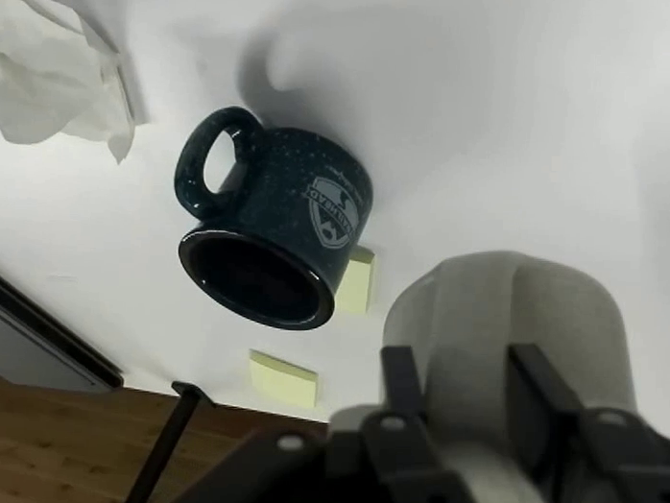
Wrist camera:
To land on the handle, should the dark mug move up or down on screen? up
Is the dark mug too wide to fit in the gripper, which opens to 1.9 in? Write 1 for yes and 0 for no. 1
